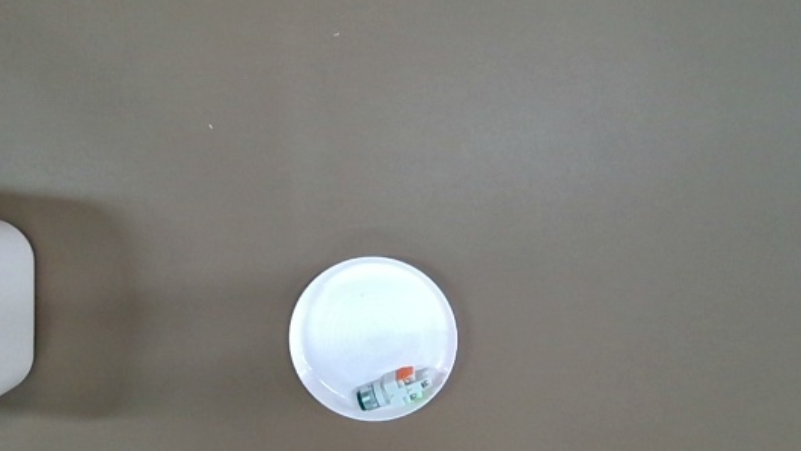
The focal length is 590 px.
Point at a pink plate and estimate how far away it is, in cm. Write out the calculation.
Position in the image: (365, 314)
Edge pixels: (289, 339), (458, 339)
Span in the image = 458 - 289 = 169 px
Physical span: about 18.6 cm
Distance from the camera = focal length * physical span / span in the image = 590 * 18.6 / 169 = 64.9 cm
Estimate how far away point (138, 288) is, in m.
0.660
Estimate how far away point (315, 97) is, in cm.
62.8
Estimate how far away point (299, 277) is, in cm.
65.4
